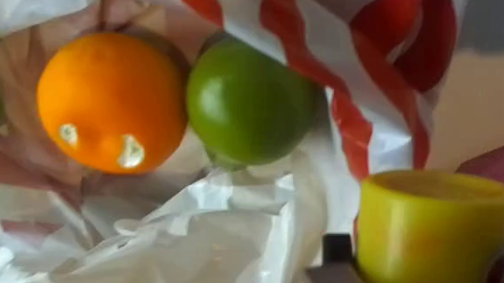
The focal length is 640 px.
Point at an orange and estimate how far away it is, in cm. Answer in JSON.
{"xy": [113, 82], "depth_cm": 30.6}
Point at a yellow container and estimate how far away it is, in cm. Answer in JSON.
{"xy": [440, 221], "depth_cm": 13.1}
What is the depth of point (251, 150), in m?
0.31
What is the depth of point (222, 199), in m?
0.38
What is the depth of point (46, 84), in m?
0.32
